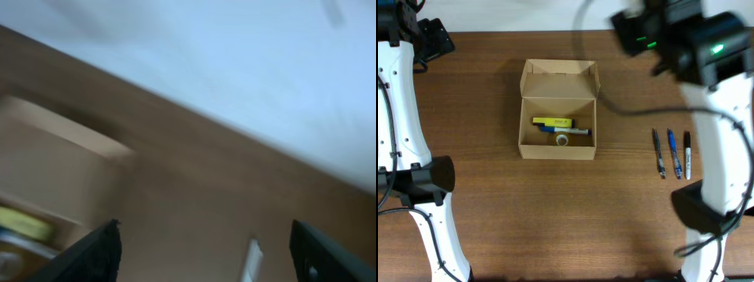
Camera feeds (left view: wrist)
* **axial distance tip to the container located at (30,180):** 22.3 centimetres
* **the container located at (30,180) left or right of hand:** left
